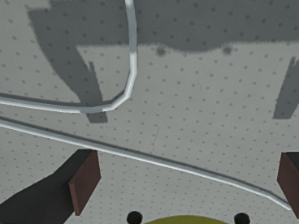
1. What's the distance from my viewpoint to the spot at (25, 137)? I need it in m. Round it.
0.17 m or so.
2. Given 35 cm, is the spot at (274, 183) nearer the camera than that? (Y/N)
Y
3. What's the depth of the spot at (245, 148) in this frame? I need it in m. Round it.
About 0.15 m from the camera.
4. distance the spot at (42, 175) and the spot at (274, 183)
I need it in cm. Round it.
approx 19 cm
